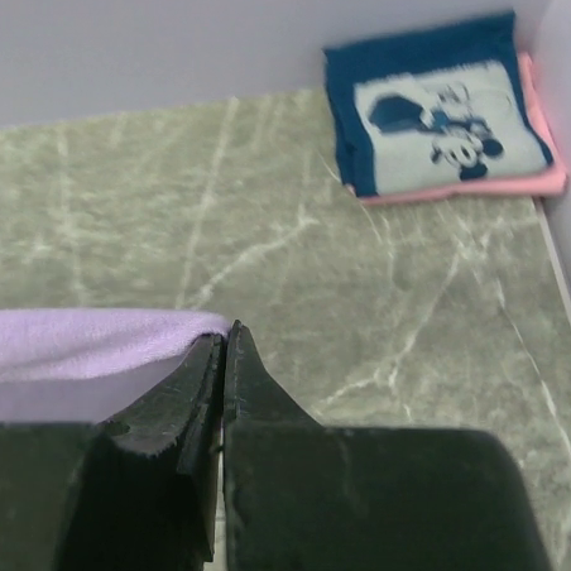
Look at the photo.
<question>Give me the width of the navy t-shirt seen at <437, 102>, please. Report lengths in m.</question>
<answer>0.22 meters</answer>
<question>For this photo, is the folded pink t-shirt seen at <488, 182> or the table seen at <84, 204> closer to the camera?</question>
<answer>The folded pink t-shirt</answer>
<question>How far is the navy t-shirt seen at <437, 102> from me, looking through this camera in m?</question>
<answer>0.54 meters</answer>
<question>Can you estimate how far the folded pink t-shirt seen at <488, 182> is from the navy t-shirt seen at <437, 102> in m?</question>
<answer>0.10 meters</answer>
